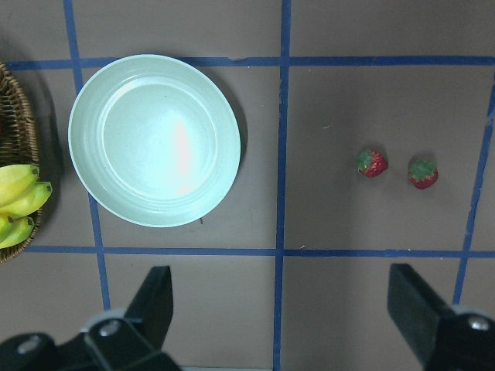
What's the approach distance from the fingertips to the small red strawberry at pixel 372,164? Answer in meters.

Around 0.257 meters to go.

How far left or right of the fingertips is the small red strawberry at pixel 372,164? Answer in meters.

Close to 0.116 meters right.

